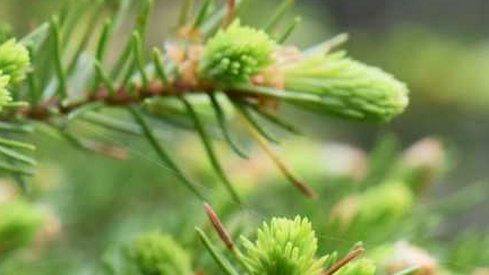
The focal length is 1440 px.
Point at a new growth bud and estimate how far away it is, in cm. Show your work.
Position in the image: (345, 87)
Edge pixels: (281, 70), (406, 103)
Span in pixels = √((406 - 281)² + (103 - 70)²) = 129 px
Real span ≈ 2.3 cm
Distance from the camera = focal length · real span / span in pixels = 1440 · 2.3 / 129 = 25.7 cm
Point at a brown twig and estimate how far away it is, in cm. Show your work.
Position in the image: (119, 97)
Edge pixels: (15, 113), (225, 91)
Span in pixels = √((225 - 15)² + (113 - 91)²) = 211 px
Real span ≈ 3.9 cm
Distance from the camera = focal length · real span / span in pixels = 1440 · 3.9 / 211 = 26.6 cm
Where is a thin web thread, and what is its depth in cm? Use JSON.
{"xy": [353, 241], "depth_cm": 28.9}
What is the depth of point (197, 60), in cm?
26.0
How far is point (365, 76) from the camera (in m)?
0.256
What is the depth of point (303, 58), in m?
0.261
